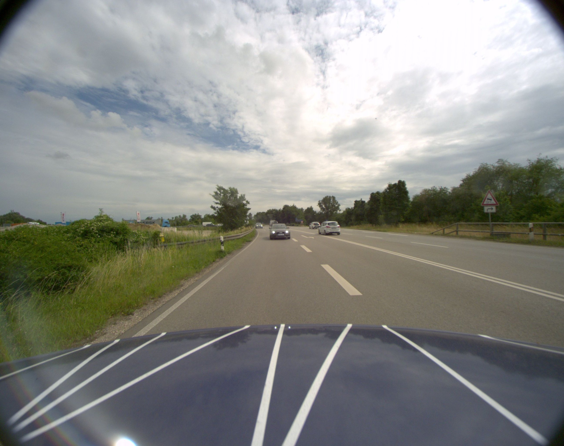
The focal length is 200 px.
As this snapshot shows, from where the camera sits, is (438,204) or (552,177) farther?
(438,204)

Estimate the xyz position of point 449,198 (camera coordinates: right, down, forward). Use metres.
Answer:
(31.41, -5.03, 37.31)

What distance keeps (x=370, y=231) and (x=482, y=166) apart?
2178cm

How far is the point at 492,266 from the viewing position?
656 centimetres

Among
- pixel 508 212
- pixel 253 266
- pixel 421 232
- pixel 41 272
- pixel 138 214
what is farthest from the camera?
pixel 138 214

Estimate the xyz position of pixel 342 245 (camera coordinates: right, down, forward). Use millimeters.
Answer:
(3965, 1347, 13145)

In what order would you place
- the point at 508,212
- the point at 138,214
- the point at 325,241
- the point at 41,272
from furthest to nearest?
the point at 138,214 → the point at 508,212 → the point at 325,241 → the point at 41,272

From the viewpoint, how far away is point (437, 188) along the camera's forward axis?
3987cm

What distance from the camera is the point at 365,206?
5533 centimetres

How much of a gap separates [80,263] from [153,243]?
6478 millimetres

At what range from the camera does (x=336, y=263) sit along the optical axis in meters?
7.75

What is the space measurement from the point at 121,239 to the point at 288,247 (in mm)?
9831

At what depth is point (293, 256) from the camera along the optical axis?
9616mm

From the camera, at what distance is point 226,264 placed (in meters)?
8.20

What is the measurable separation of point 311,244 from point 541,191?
32.6 m

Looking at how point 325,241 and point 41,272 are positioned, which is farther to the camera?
point 325,241

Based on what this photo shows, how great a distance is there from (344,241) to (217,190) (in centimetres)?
2252

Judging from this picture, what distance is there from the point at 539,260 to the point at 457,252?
2.49m

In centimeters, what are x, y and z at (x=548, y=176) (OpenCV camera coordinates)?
(3410, -622, 2542)

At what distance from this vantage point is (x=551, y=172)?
86.6ft

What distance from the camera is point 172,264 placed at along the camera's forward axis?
7.89 metres

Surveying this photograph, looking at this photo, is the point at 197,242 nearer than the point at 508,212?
Yes

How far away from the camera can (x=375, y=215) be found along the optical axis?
45.6 m
